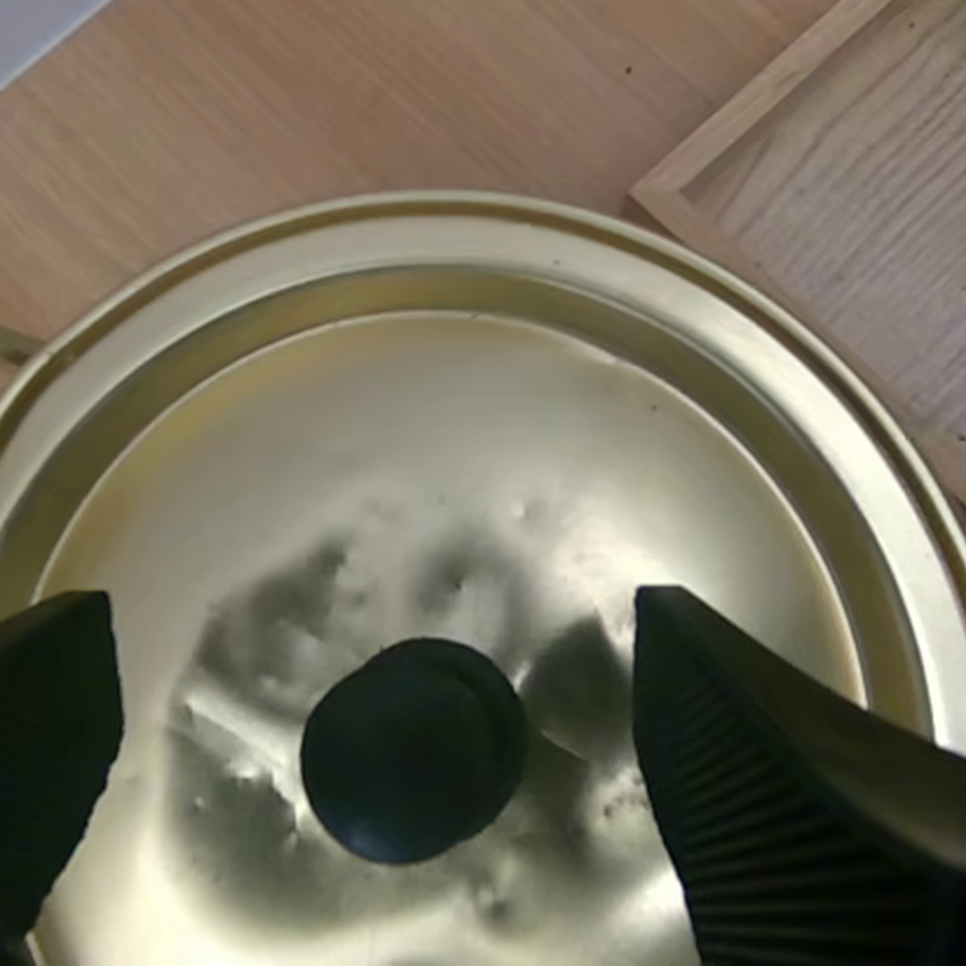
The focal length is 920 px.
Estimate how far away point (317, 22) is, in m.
0.24
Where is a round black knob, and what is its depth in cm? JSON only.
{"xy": [413, 749], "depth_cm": 10.7}
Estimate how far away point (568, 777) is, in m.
0.13
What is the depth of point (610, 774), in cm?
12.8
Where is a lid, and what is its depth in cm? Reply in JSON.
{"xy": [690, 451], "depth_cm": 14.4}
